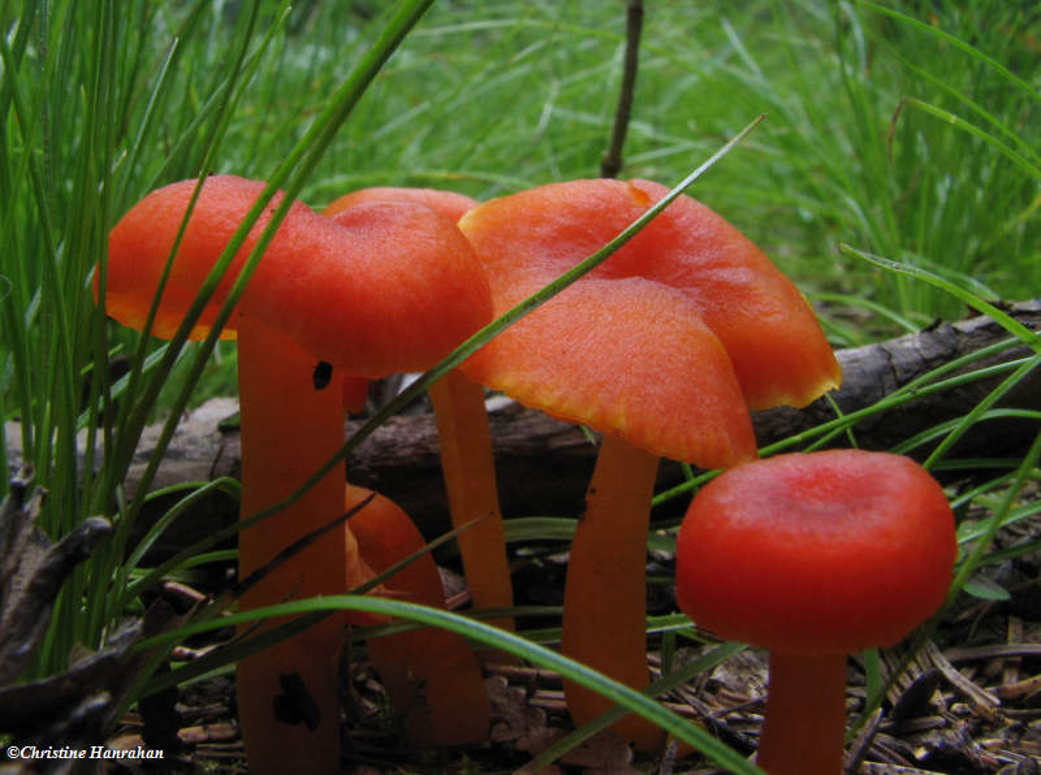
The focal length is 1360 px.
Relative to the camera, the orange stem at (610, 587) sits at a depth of 0.13 m.
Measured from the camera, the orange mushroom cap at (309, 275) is 0.11 m away.
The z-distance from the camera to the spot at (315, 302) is 0.11 m.
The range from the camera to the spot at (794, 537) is 0.10 m.
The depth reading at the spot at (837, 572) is 0.10 m.
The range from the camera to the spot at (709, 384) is 0.12 m.
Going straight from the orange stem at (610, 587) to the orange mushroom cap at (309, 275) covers 0.04 m.
